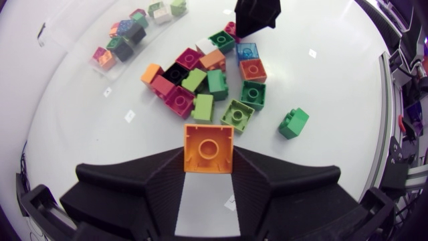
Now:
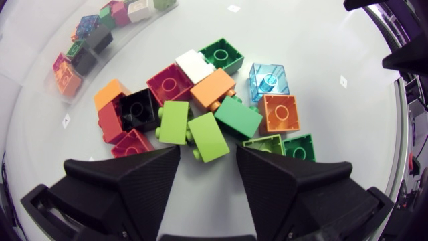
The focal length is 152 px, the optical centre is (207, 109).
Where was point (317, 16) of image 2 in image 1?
[296, 8]
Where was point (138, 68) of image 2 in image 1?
[165, 54]
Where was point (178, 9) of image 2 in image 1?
[189, 14]
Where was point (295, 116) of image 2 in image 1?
[262, 70]
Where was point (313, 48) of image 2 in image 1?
[287, 32]
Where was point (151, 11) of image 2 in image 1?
[170, 16]
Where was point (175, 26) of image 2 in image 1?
[187, 26]
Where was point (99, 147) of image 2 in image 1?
[137, 105]
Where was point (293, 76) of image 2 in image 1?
[269, 52]
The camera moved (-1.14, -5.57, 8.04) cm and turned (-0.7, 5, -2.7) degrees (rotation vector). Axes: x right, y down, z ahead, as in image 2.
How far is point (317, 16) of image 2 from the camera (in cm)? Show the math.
Same point in image 1: (296, 8)
Lens distortion: too large to triangulate
Estimated depth ~ 19.4 cm
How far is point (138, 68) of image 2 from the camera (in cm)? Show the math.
Same point in image 1: (165, 54)
Lens distortion: too large to triangulate
Estimated depth ~ 16.0 cm
